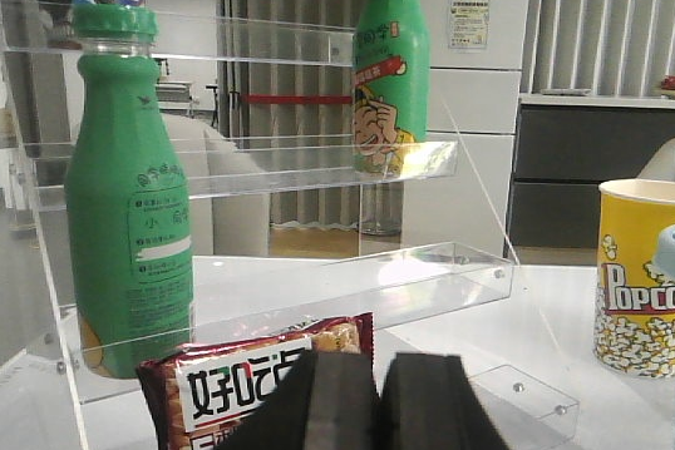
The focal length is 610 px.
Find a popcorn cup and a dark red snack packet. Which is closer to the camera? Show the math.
Popcorn cup: pixel (637, 302), depth ≈ 58.1 cm
Dark red snack packet: pixel (202, 390), depth ≈ 33.0 cm
Comparison: 33.0 < 58.1
Closer to the camera: dark red snack packet
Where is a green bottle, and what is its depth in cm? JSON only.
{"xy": [127, 202], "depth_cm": 33.1}
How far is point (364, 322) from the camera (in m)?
0.399
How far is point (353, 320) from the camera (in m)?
0.394
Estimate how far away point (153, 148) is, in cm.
34.2
